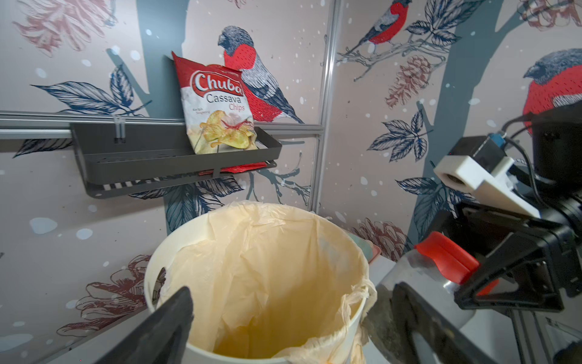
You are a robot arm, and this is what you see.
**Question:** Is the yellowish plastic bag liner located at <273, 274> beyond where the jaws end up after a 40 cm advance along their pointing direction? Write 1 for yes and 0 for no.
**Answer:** 0

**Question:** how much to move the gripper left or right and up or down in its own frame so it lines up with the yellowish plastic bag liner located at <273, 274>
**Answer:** Move the gripper 3.1 cm left and 24.9 cm down.

